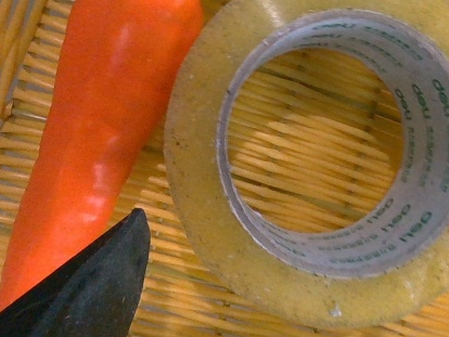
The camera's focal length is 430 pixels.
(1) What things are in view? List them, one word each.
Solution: tape, pepper, gripper, mat
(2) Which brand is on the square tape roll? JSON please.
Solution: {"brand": "deli", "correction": "the tape roll is round, not square"}
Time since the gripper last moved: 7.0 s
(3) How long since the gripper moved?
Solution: 7.0 seconds
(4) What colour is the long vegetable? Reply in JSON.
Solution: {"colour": "red-orange"}
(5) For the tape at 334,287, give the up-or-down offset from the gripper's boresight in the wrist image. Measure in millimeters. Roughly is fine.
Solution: 32 mm down in the wrist view.
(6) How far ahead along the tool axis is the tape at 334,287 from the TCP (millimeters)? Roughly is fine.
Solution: 10 mm along the approach axis.
